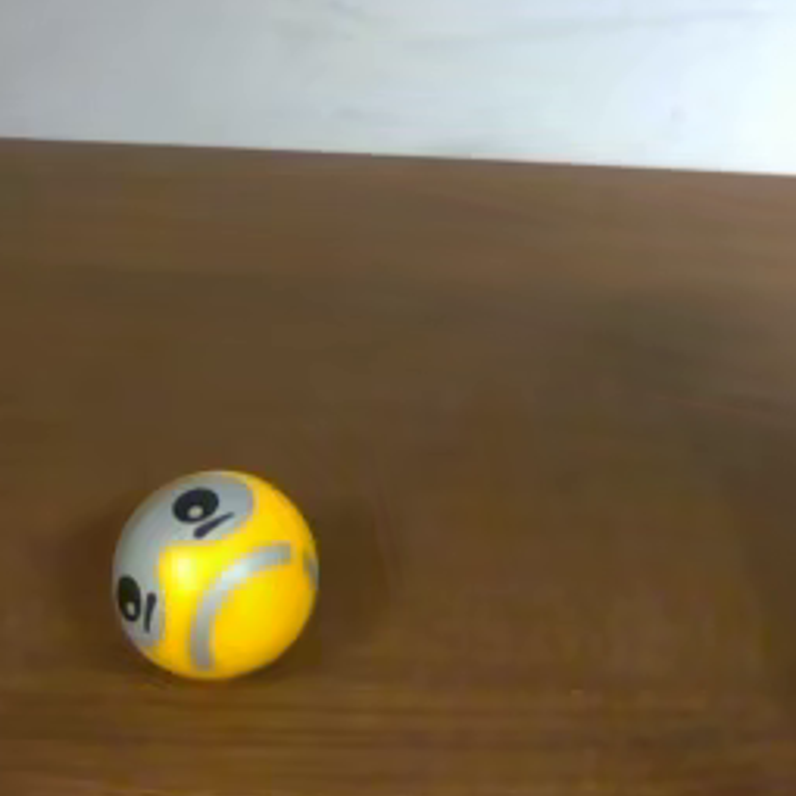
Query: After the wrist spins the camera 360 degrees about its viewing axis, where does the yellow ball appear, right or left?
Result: Left.
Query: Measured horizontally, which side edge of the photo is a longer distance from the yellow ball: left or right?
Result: Right.
